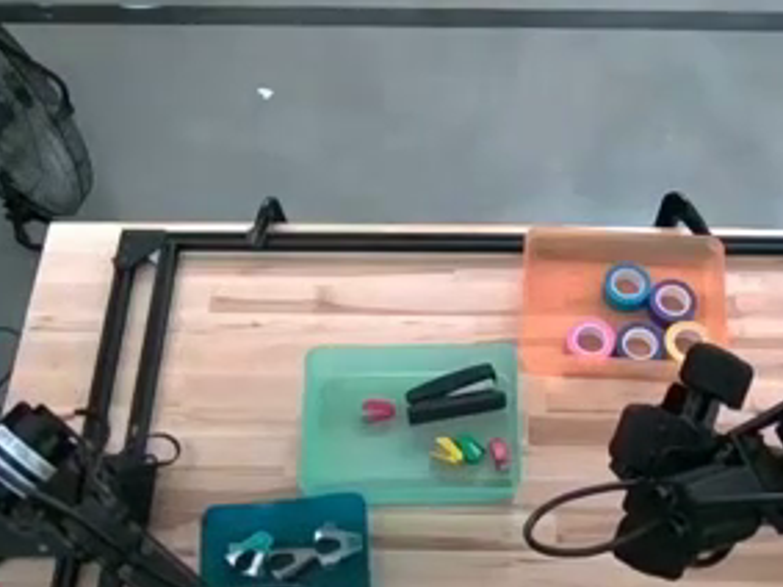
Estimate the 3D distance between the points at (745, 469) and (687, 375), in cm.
13.5
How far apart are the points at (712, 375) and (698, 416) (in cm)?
3.9
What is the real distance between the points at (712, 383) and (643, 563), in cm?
15.2
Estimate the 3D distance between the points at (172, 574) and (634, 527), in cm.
36.5
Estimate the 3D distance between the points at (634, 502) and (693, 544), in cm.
15.2
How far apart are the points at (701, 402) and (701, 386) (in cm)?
2.8
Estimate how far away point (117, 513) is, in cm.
65.7
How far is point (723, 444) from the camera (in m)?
0.653
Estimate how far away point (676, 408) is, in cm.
71.9
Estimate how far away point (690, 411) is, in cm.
71.0
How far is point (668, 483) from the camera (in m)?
0.582
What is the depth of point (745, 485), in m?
0.576
